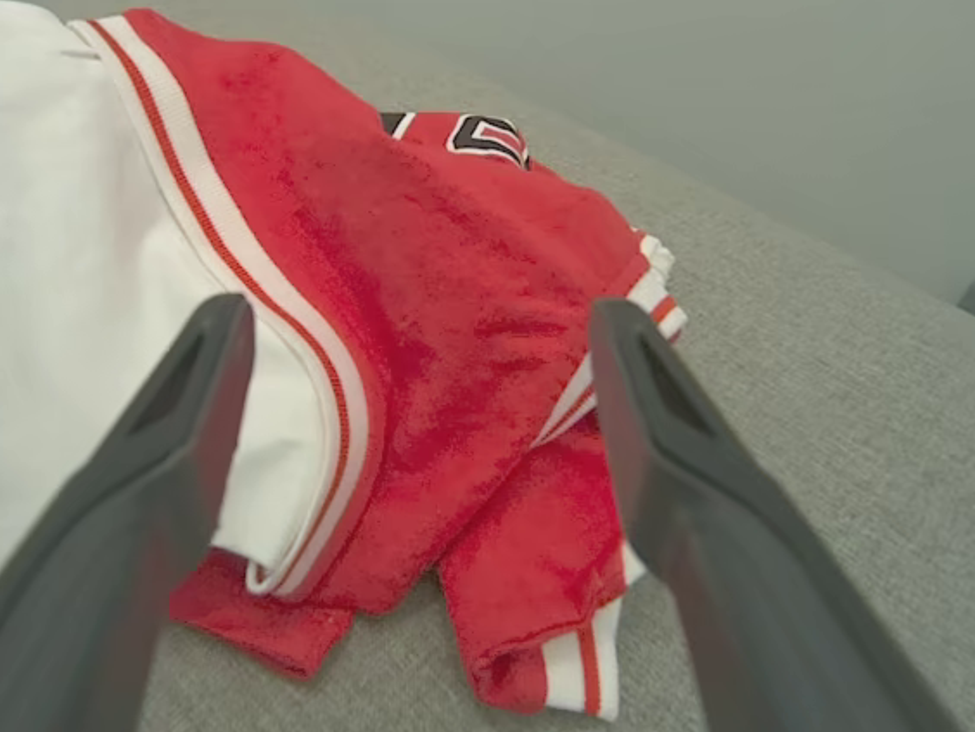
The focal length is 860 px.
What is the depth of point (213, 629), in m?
0.18
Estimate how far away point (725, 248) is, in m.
0.32
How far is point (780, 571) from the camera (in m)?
0.07
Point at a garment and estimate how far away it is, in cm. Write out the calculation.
Location: (133, 168)
Edge pixels: (209, 631), (308, 63)
Apparent size = sqrt((308 - 209)^2 + (631 - 63)^2) = 577 px
True size: about 13.7 cm
Distance = focal length * true size / apparent size = 860 * 13.7 / 577 = 20.4 cm
